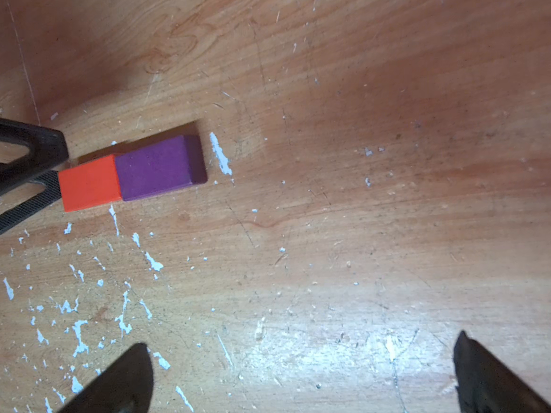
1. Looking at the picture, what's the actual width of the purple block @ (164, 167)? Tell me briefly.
I'd estimate 0.029 m.
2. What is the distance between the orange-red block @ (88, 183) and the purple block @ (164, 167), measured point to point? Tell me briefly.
It comes to 0.069 m.
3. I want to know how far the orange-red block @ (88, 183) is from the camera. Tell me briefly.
It's about 0.222 m away.
